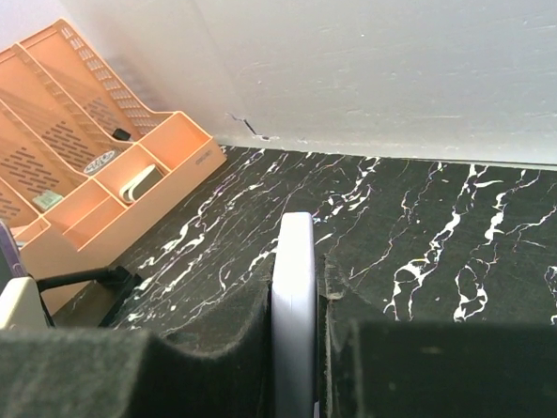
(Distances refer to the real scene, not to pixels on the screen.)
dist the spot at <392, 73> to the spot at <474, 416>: 16.1in
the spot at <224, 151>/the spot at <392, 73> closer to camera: the spot at <392, 73>
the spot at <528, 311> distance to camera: 9.3in
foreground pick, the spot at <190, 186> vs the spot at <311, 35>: the spot at <311, 35>
